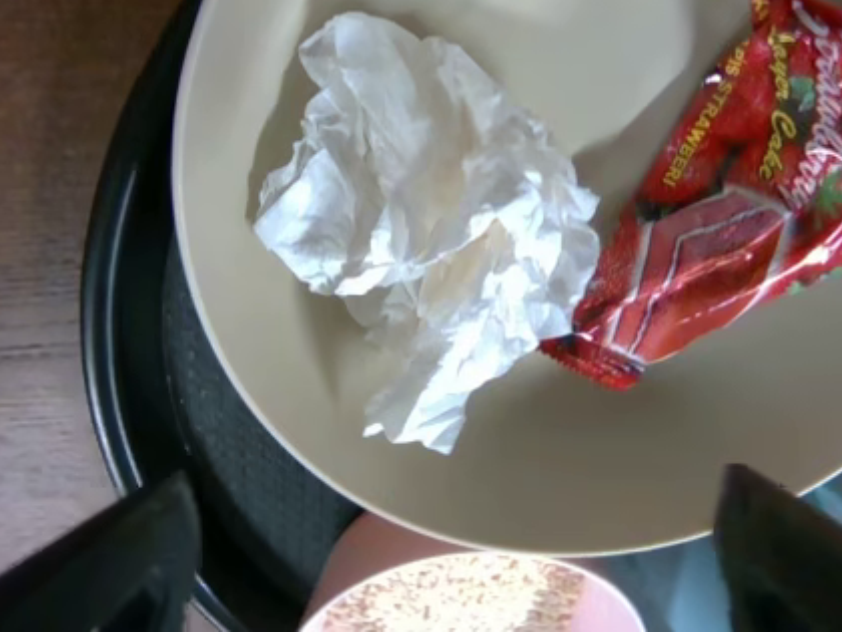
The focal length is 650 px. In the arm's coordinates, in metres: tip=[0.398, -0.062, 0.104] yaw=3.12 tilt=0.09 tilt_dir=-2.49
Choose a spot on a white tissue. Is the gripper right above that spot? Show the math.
White tissue: pixel (426, 207)
Where the gripper would land: (438, 317)
Gap right in the image: about -0.003 m
Gap up in the image: about 0.024 m
Image right, in the arm's axes = (cos(yaw), sin(yaw)) = (cos(3.12), sin(3.12)) = (-1.000, 0.022)
Image up, in the arm's axes = (-sin(yaw), cos(yaw)) = (-0.022, -1.000)
Move = gap right * image right + gap up * image up = -0.003 * (-1.000, 0.022) + 0.024 * (-0.022, -1.000) = (0.002, -0.024) m
New position = tip + move = (0.398, -0.062) + (0.002, -0.024) = (0.400, -0.086) m
Distance to move = sqrt(0.002^2 + (-0.024)^2) = 0.024 m
Lined up (within 0.02 m)? 0.024 >= 0.02, so no
